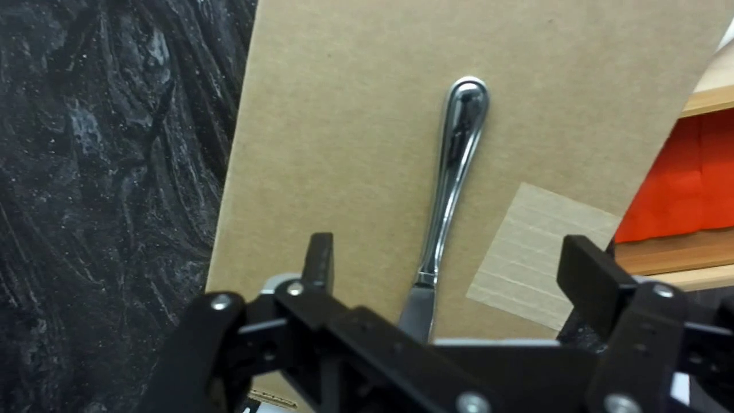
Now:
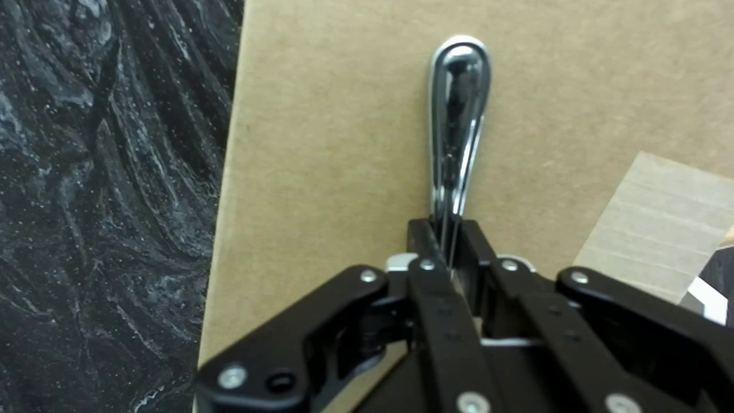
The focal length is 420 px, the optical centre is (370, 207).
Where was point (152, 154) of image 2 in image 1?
[189, 164]
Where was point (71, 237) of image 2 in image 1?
[125, 223]
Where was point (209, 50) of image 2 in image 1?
[235, 91]
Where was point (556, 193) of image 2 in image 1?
[462, 208]
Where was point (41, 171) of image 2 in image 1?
[110, 171]
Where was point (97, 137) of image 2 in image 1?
[151, 149]
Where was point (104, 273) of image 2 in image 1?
[145, 254]
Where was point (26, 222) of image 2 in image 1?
[94, 209]
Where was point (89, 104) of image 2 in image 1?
[149, 125]
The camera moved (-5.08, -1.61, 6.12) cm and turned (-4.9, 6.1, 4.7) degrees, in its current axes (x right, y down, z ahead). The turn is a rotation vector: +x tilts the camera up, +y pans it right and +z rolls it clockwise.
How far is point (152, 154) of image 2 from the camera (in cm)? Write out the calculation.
Same point in image 1: (189, 164)
Lens distortion: small
Corrected for the turn = (189, 164) rotated by (4.9, -6.1, -4.7) degrees = (126, 142)
Parallax in x = 126 - 152 = -26 px
Pixels from centre = 126 - 370 = -244 px
Depth = (focal length * move right - pixels from centre * move ahead) / parallax = (420 * (-5.08) - (-244) * 6.12) / (-26) = (-2133.6 - (-1493.28)) / (-26) = -640.32 / (-26) = 24.6 cm
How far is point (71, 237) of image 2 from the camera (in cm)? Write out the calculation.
Same point in image 1: (125, 223)
Lens distortion: small
Corrected for the turn = (125, 223) rotated by (4.9, -6.1, -4.7) degrees = (62, 210)
Parallax in y = 210 - 237 = -27 px
Pixels from centre = 210 - 207 = 3 px
Depth = (focal length * move down - pixels from centre * move ahead) / parallax = (420 * (-1.61) - 3 * 6.12) / (-27) = (-676.2 - 18.36) / (-27) = -694.56 / (-27) = 25.7 cm
